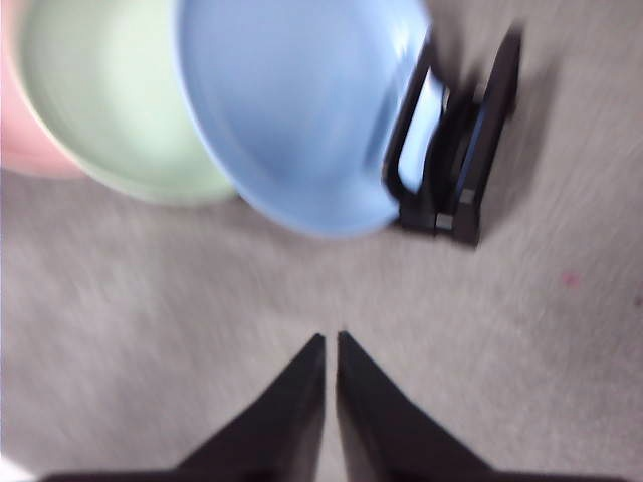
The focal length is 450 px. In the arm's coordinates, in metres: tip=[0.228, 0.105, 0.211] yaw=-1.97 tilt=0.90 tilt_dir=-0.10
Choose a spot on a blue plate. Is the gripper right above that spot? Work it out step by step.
Blue plate: at (292, 111)
Going straight down, the gripper lands at: (433, 418)
Error right in the picture ≈ -0.056 m
Error up in the picture ≈ 0.173 m
Picture right, in the arm's axes = (cos(yaw), sin(yaw)) = (cos(-1.97), sin(-1.97)) = (-0.389, -0.921)
Picture up, in the arm's axes = (-sin(yaw), cos(yaw)) = (0.921, -0.389)
Move = error right × picture right + error up × picture up = -0.056 × (-0.389, -0.921) + 0.173 × (0.921, -0.389) = (0.181, -0.016) m
Target = tip + move = (0.228, 0.105) + (0.181, -0.016) = (0.409, 0.089) m
Distance to move = √(0.181² + (-0.016)²) = 0.182 m
Lined up (within 0.02 m)? 0.182 ≥ 0.02, so no
